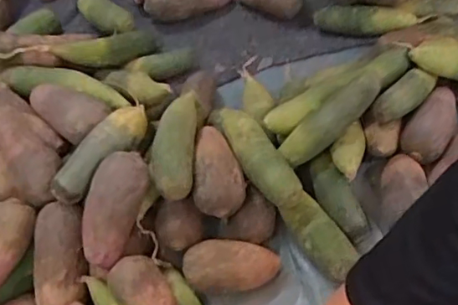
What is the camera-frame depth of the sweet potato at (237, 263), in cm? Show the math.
Edge pixels: (182, 266), (281, 266)
Actual size across the view: about 14.2 cm
Size in the image = 281 - 182 = 99 px
Focal length: about 540 px
Distance from the camera = focal length * actual size / size in the image = 540 * 14.2 / 99 = 77.5 cm
